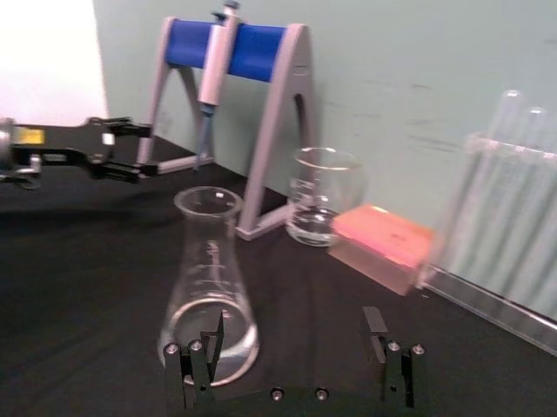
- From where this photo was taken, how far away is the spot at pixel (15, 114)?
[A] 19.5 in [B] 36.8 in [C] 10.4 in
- [B]
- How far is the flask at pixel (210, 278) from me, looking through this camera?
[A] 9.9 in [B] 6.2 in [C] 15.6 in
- [A]
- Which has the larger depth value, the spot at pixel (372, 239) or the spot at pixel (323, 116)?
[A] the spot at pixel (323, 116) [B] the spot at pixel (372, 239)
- [A]
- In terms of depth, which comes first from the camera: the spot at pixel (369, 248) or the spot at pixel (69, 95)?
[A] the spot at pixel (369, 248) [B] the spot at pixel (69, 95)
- [A]
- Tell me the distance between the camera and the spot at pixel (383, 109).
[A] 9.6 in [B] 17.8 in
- [B]
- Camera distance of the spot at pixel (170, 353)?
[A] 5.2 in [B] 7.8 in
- [A]
